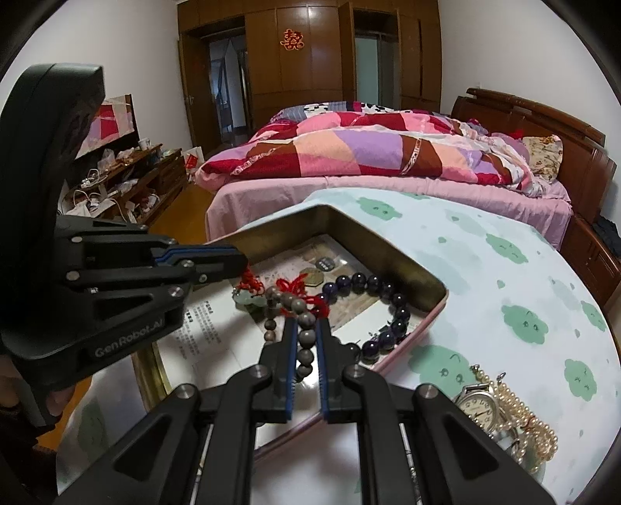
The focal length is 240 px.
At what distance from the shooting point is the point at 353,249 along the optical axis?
8.92 inches

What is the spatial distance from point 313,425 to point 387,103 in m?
3.812

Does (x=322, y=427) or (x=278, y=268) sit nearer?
(x=322, y=427)

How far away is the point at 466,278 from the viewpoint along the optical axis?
0.205 meters

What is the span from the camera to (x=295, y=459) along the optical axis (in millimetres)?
106

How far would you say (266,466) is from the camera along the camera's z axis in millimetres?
102

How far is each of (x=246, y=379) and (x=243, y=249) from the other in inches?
5.81

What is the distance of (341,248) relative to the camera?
240 millimetres

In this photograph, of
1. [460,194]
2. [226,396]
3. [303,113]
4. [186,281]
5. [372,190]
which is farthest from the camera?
[303,113]

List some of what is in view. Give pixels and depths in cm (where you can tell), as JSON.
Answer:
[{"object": "wristwatch", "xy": [479, 404], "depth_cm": 10.2}, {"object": "open metal tin", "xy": [408, 272], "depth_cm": 17.4}, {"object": "red-corded jade pendant necklace", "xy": [252, 297]}, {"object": "grey-brown bead bracelet", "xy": [303, 323]}]

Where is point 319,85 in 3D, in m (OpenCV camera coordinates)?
(0.209, -2.317, 2.424)

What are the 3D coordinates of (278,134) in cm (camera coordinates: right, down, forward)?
(-12.0, -65.0, 105.2)

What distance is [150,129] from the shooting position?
180.6 cm

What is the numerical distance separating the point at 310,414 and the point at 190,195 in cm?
215.6

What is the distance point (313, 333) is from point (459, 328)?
140 millimetres

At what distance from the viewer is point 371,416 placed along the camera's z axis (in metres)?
0.057

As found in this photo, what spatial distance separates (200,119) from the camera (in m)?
2.761
